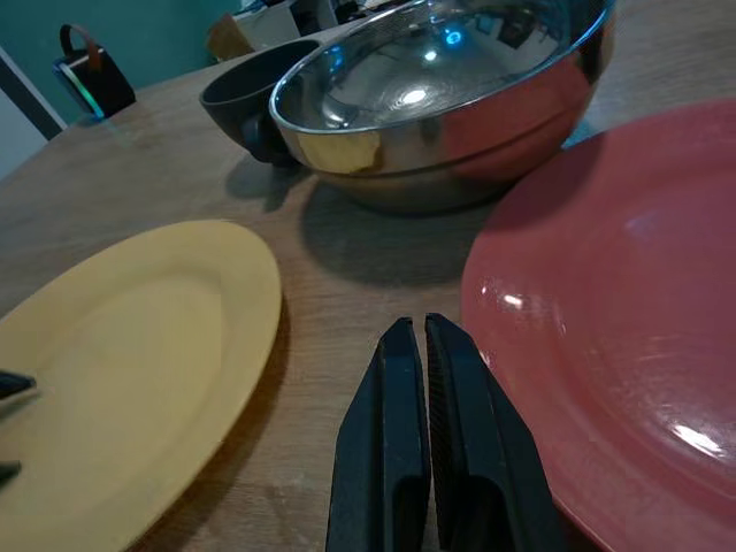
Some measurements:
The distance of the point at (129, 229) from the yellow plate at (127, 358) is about 0.16 metres.
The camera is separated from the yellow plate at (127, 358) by 0.23 metres.
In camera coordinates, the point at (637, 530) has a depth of 0.10 metres.
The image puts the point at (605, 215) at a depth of 0.19 metres.
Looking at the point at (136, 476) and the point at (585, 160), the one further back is the point at (585, 160).
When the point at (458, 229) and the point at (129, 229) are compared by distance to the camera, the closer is the point at (458, 229).
